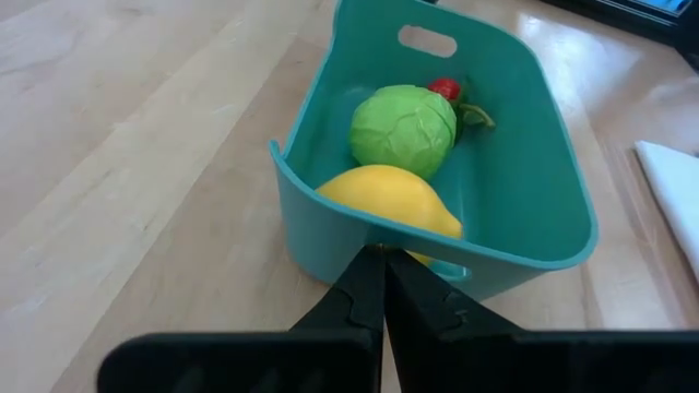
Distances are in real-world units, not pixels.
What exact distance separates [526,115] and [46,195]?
20.9 centimetres

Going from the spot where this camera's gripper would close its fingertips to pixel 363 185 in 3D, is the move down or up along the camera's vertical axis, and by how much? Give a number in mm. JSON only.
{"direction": "up", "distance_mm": 25}

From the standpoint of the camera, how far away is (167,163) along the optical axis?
0.525ft

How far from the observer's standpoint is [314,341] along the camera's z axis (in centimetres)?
3.5

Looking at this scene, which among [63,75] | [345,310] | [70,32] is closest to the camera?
[345,310]

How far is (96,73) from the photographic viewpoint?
185 mm

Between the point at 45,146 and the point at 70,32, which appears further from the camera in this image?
the point at 70,32

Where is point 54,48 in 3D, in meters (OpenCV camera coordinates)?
(-0.161, -0.082, 0.189)

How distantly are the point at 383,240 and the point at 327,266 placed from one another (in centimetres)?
3.1

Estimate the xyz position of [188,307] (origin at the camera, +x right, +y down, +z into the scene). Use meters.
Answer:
(-0.058, 0.038, 0.123)

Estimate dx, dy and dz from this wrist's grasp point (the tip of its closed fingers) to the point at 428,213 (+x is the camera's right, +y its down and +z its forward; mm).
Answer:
(17, -14, 19)

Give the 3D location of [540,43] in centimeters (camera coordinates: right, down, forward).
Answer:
(19.0, -15.9, 35.5)

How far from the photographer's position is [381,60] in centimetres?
20.6

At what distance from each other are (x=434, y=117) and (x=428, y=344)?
12.1cm

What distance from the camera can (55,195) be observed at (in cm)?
13.7

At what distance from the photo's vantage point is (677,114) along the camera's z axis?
0.33m

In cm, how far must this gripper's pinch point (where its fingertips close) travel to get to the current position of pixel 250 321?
5.4

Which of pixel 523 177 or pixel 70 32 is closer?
pixel 523 177

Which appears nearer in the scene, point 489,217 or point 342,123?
point 489,217

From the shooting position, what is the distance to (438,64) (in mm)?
202

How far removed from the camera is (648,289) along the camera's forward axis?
179mm

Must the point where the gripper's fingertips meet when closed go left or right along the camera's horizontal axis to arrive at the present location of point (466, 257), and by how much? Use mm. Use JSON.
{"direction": "right", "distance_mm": 23}

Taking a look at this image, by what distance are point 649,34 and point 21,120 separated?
63.2cm

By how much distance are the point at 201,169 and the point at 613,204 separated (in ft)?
0.78

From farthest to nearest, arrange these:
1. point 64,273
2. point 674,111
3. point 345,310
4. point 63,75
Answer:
point 674,111, point 63,75, point 64,273, point 345,310

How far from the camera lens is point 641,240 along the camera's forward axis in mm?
201

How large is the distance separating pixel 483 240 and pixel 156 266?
0.451 feet
